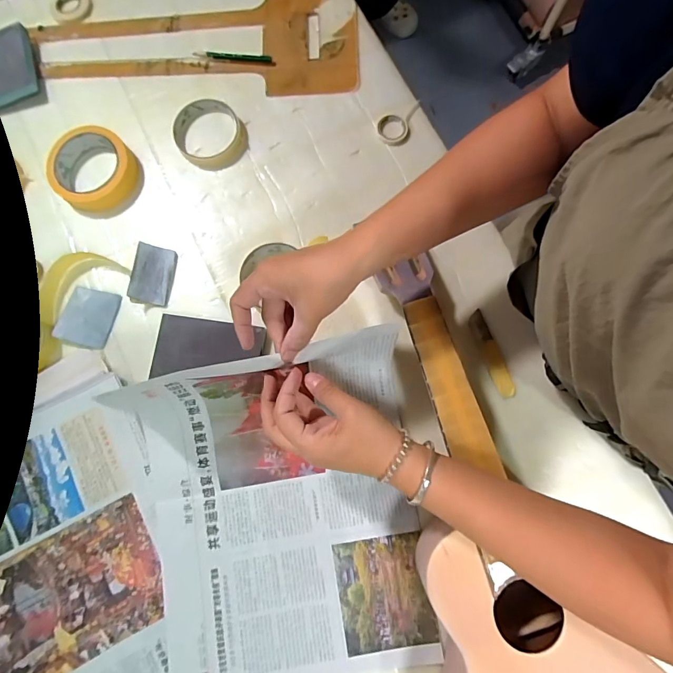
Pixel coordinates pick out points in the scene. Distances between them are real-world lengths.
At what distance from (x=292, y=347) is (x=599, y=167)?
24.0 centimetres

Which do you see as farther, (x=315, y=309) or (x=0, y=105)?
(x=0, y=105)

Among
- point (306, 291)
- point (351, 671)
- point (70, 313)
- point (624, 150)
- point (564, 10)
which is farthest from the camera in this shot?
point (564, 10)

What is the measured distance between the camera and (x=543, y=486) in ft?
1.395

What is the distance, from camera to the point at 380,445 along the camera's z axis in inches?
12.32

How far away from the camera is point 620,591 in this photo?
0.256m

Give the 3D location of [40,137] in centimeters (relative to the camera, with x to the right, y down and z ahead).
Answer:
(-37.7, -25.4, 51.6)

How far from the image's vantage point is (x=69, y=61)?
542 mm

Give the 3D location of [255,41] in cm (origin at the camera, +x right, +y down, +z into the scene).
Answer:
(-10.6, -38.7, 53.0)

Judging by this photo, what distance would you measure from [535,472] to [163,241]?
503 millimetres

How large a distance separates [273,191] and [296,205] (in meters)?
0.034

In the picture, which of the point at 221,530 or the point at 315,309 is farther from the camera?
the point at 221,530

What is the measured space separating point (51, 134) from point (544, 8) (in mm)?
1296

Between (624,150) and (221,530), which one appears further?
(221,530)

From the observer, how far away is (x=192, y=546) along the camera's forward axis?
421 millimetres

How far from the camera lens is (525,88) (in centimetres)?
132.5

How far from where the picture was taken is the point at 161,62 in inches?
21.06

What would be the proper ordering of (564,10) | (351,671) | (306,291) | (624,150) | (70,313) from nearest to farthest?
(624,150) → (306,291) → (351,671) → (70,313) → (564,10)

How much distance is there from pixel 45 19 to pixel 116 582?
72.3 centimetres

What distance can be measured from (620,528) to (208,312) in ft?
1.416

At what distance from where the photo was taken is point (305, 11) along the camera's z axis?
538 millimetres

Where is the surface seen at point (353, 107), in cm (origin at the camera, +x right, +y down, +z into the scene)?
(2.2, -29.1, 51.5)

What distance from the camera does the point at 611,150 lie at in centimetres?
20.7
